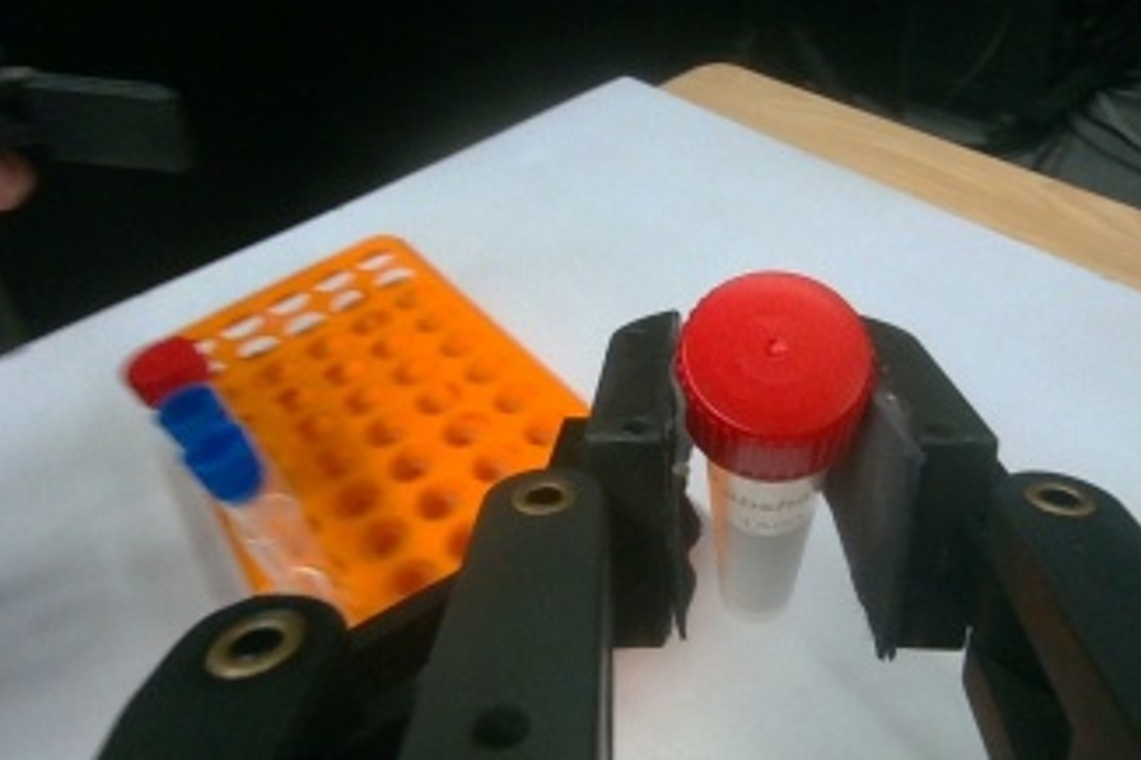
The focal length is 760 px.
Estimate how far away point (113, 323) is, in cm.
44.5
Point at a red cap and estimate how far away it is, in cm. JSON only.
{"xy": [169, 365], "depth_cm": 22.0}
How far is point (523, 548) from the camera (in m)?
0.062
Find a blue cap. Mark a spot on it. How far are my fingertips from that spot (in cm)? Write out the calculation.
Where the fingertips would meet: at (741, 383), depth ≈ 11.2 cm
Blue cap: at (222, 457), depth ≈ 19.6 cm
Ahead = object depth − fingertip depth = 19.6 − 11.2 = 8.4 cm
Right of the fingertips ≈ -12.8 cm
Down from the fingertips ≈ 2.4 cm
Total distance = √(ahead² + right² + down²) = √(8.4² + (-12.8)² + 2.4²) = 15.5 cm
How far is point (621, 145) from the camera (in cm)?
53.6
